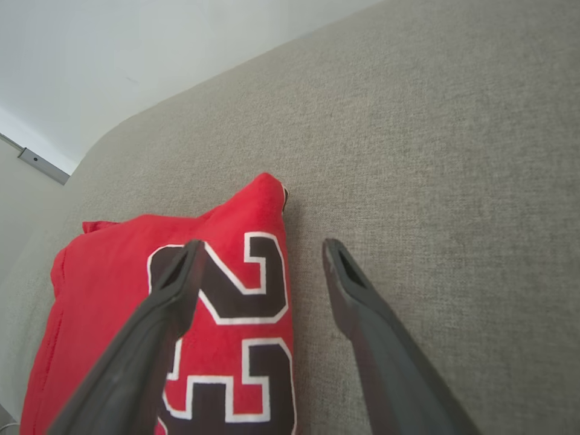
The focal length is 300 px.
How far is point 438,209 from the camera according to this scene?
0.14m

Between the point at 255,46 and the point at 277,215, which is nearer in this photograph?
the point at 277,215

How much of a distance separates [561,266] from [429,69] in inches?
5.15

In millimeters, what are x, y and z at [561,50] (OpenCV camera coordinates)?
(135, -83, 147)

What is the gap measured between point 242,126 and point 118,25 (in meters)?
0.48

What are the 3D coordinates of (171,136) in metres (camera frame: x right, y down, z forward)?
(-0.129, -0.088, 0.316)

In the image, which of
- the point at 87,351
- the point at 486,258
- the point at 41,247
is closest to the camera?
the point at 486,258

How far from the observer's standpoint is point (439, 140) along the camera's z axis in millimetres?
153

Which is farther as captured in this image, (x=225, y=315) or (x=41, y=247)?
(x=41, y=247)

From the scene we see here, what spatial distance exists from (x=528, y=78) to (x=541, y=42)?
0.091 feet

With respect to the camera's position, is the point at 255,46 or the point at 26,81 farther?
the point at 26,81

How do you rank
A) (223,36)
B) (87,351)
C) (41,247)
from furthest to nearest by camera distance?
(223,36), (41,247), (87,351)

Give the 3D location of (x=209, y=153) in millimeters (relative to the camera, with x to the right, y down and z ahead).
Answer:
(-69, -56, 253)

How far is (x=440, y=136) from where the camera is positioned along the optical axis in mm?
154

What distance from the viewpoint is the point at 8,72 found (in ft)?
2.25

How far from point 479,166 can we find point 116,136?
466mm

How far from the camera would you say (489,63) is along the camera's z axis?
163mm

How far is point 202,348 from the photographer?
0.381 feet

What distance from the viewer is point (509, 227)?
0.395 ft

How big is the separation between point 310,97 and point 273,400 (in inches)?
7.75

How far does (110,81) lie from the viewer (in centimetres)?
64.9

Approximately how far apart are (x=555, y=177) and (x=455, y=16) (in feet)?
0.47

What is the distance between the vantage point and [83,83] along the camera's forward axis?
0.67 metres
